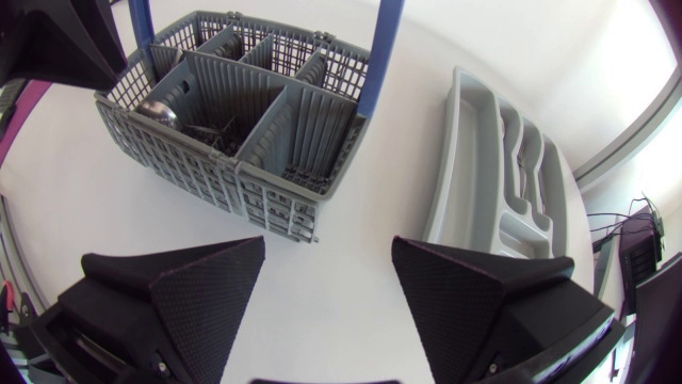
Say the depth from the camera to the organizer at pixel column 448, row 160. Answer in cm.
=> Roughly 25.0 cm.
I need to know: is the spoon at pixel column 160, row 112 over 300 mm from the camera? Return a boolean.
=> False
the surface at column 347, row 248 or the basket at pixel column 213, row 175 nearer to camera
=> The basket at pixel column 213, row 175.
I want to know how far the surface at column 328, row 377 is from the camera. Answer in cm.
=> Roughly 16.9 cm.
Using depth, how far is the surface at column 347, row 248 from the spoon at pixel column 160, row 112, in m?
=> Roughly 0.205 m.
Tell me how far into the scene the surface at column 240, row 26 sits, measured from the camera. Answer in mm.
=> Roughly 210 mm.
